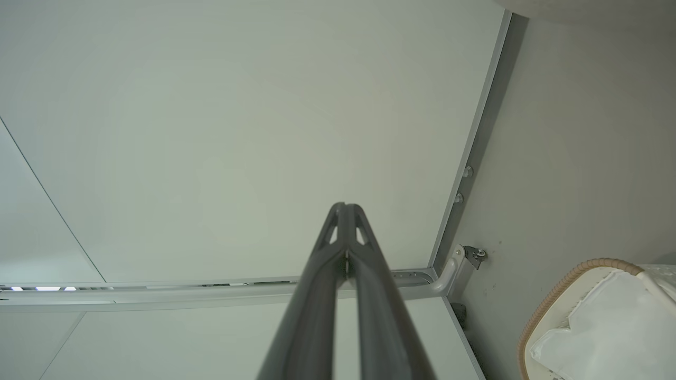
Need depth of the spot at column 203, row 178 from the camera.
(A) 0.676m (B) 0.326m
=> A
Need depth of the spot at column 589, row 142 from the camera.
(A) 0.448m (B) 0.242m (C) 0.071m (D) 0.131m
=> A
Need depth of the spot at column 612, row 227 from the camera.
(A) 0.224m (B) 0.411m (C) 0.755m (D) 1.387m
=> B
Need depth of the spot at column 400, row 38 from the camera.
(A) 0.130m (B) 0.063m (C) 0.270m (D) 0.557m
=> D
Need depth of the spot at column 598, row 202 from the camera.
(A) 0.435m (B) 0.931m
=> A
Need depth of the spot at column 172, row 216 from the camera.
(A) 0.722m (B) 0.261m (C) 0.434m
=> A
